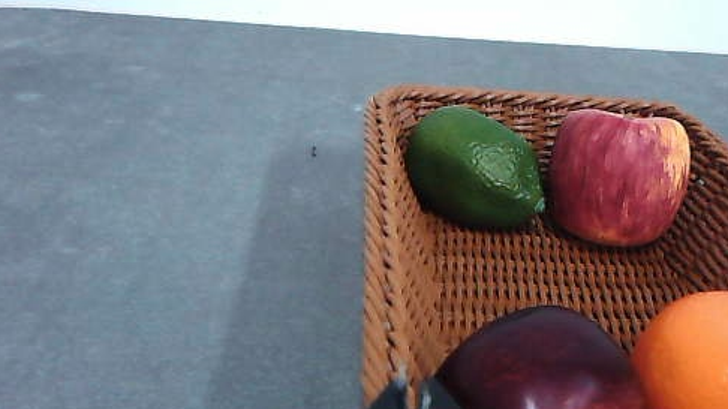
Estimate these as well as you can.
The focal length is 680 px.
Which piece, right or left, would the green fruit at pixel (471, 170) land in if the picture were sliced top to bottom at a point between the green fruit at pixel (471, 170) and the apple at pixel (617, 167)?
left
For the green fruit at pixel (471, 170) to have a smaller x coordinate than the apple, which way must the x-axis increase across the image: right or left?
right
